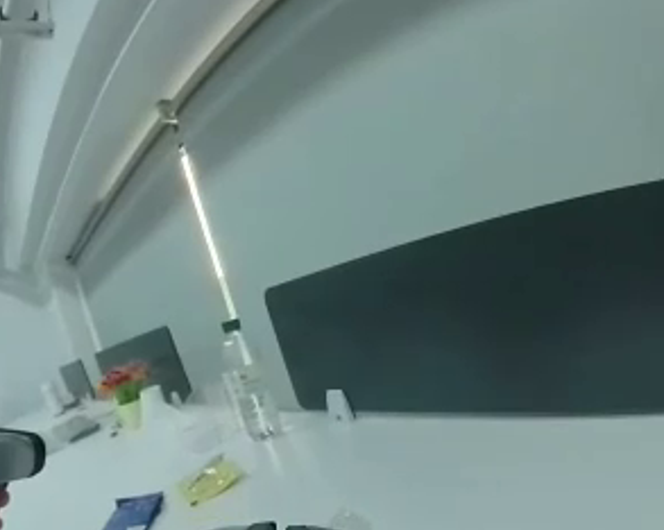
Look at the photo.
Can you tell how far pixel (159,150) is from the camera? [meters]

~1.274 meters

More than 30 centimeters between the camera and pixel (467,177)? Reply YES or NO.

YES

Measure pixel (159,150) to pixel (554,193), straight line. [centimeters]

~129.4 centimeters

